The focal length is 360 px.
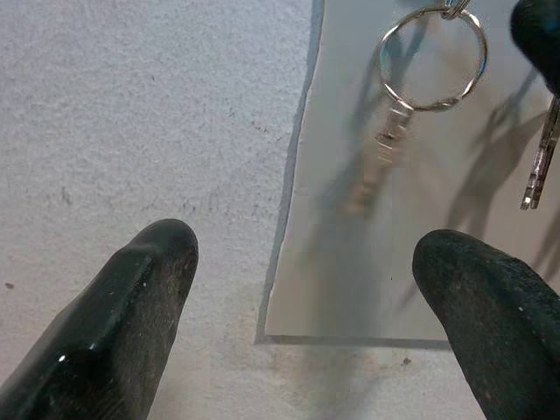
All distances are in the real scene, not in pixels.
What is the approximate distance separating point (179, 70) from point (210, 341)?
0.140 m

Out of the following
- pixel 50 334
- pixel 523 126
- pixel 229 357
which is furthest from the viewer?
pixel 229 357

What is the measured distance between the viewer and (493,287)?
0.070m

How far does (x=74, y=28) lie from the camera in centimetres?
13.6

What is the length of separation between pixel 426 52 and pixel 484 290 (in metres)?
0.117

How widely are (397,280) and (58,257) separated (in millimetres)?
173

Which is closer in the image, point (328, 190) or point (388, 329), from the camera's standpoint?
point (328, 190)

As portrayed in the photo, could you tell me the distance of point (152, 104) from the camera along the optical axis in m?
0.149

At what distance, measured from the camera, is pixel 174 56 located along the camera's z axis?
144 mm

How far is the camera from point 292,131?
0.160 m

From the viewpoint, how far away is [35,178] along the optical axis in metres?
0.155

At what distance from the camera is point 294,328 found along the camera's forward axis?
201 mm

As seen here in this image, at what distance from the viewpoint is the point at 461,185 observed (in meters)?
0.177

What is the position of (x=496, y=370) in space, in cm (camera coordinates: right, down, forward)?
(4.2, 3.1, 6.9)

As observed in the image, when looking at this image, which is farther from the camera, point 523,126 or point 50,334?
point 523,126

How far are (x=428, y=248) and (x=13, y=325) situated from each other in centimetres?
19.9

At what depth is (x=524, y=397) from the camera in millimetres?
63

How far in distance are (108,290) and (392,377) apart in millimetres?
210

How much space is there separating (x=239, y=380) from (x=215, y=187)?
11.9 centimetres

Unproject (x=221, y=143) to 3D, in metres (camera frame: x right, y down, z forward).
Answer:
(-0.027, -0.031, 0.159)

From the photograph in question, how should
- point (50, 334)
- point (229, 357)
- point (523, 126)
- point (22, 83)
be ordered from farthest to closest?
point (229, 357) → point (523, 126) → point (22, 83) → point (50, 334)

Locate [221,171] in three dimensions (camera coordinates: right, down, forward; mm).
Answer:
(-28, -18, 163)
